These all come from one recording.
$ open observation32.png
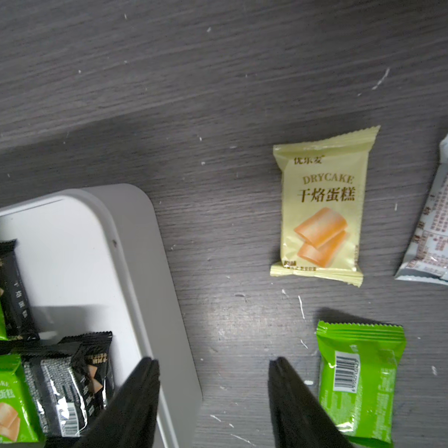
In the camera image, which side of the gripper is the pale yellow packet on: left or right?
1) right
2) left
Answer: 1)
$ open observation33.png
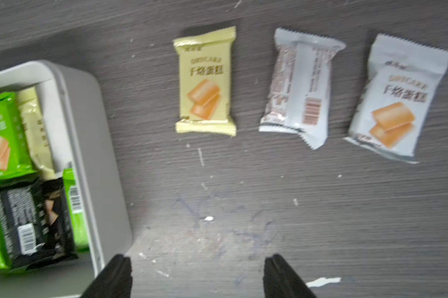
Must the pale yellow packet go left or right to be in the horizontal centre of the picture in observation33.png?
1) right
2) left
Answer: 1)
